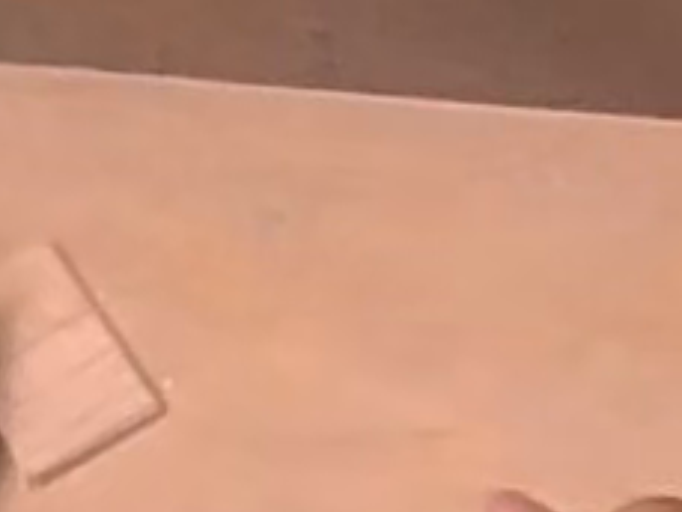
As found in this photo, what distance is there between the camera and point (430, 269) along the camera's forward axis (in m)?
0.72

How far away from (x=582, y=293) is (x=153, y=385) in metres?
0.17

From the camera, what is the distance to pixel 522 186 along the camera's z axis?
28.45 inches

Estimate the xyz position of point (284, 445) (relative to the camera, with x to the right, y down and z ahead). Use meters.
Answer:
(-0.021, 0.072, 0.701)

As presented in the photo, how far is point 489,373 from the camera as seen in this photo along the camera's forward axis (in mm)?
696

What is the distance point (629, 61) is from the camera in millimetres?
1098

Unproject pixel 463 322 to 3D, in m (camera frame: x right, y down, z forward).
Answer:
(0.048, 0.026, 0.706)

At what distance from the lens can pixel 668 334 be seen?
69.0cm

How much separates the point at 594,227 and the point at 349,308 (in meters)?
0.10

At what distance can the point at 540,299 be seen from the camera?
0.70 metres

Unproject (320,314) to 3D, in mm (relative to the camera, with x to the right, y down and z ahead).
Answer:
(-8, 23, 720)

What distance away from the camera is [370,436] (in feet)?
2.28

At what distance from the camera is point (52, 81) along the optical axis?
79.0 centimetres

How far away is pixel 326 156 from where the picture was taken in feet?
2.45
